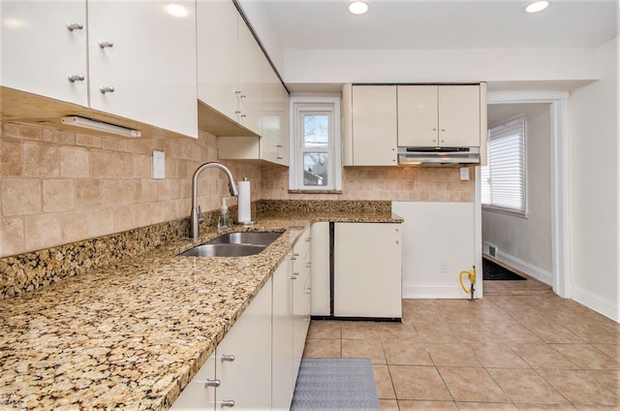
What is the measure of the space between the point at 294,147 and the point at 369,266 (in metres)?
1.46

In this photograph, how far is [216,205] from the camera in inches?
90.5

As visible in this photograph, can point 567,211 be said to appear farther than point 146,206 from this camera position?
Yes

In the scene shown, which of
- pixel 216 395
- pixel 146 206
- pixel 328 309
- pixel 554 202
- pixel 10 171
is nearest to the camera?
pixel 216 395

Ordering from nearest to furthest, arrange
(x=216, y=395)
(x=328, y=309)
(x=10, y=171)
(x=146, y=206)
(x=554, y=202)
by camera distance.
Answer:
(x=216, y=395) → (x=10, y=171) → (x=146, y=206) → (x=328, y=309) → (x=554, y=202)

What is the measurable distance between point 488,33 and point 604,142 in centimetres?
139

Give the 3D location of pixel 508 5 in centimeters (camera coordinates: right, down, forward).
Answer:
(136, -138, 230)

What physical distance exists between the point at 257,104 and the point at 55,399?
1912 millimetres

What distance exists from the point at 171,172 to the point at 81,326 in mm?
1140

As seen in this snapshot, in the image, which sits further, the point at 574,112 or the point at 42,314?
the point at 574,112

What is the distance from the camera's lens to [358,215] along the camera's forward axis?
3115 millimetres

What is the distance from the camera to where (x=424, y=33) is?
2.73m

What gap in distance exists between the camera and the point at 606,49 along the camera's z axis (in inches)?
113

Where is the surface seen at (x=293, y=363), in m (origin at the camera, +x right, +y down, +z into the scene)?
(-0.09, 0.82, 1.72)

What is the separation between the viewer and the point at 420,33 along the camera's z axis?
8.95 ft

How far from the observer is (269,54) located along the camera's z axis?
2.45m

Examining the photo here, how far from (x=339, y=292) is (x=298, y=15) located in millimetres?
2186

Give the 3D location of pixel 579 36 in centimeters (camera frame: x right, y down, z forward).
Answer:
(222, -139, 275)

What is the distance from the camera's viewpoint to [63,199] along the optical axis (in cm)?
104

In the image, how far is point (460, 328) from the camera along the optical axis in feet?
8.79

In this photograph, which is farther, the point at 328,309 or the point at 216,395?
the point at 328,309

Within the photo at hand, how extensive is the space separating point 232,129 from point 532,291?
3.52 meters

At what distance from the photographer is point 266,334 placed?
45.4 inches
